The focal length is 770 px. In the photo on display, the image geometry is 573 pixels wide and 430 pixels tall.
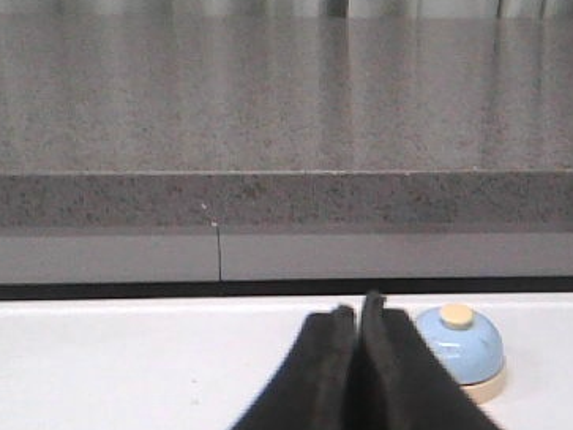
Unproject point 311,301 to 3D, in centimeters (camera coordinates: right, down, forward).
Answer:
(1.8, 6.0, 54.7)

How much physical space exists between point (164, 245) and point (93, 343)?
82 millimetres

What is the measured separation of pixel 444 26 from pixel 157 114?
530 mm

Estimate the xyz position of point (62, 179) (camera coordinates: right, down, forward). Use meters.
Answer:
(-0.143, -0.023, 0.515)

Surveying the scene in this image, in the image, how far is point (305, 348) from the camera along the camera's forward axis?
0.107 m

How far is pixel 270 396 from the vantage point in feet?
0.309

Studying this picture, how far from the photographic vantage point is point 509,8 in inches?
42.53

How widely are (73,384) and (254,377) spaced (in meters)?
0.104

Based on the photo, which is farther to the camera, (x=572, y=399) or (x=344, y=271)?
(x=344, y=271)

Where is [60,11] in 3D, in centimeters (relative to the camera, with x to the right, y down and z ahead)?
(-32.4, -29.4, 114.7)

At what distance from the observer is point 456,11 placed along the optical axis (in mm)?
1079

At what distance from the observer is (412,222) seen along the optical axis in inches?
20.52

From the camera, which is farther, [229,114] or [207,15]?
[207,15]

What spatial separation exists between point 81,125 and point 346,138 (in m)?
0.206

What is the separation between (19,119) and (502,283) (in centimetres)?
39.4

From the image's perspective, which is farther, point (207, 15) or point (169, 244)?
point (207, 15)

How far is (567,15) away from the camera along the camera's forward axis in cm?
109.5

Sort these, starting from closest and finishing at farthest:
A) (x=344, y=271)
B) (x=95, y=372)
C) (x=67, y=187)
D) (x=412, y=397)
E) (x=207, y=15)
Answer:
(x=412, y=397) → (x=95, y=372) → (x=67, y=187) → (x=344, y=271) → (x=207, y=15)

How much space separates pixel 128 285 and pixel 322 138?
17.6 cm

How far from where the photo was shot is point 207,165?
526 millimetres

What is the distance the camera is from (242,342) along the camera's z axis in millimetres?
503

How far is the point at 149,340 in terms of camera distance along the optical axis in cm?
50.8

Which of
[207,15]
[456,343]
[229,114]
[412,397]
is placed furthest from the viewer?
[207,15]
